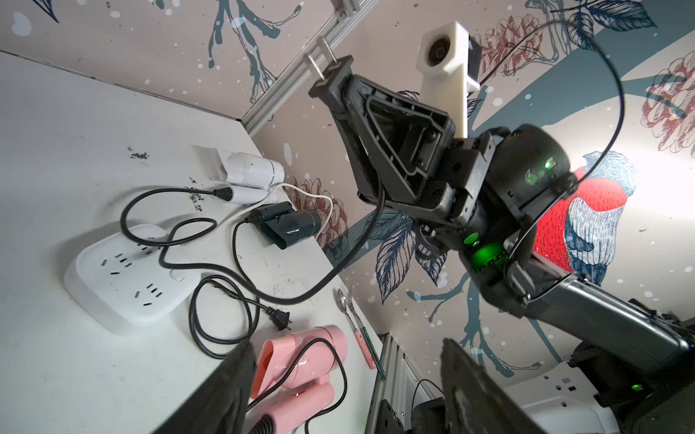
Input: fingertips to the plug at (278, 317), forward component along the tool axis only? Reply in plain English.
Output: Ignoring sideways offset, the plug at (278, 317) is ahead of the fingertips along the gripper's axis by 224 mm.
Input: fingertips to the white power strip, forward component along the tool axis only? Reply in plain English.
Output: Ignoring sideways offset, the white power strip is ahead of the fingertips along the gripper's axis by 123 mm.
Input: Relative to my fingertips, how far to the side is the plug at (278, 317)? Reply in plain English.
Output: The left/right gap between the gripper fingers and the plug at (278, 317) measures 111 mm to the left.
Input: which way to nudge the arm for the white power strip, left or right
Reply in plain English.
Output: For alignment with the white power strip, the direction of travel is left.
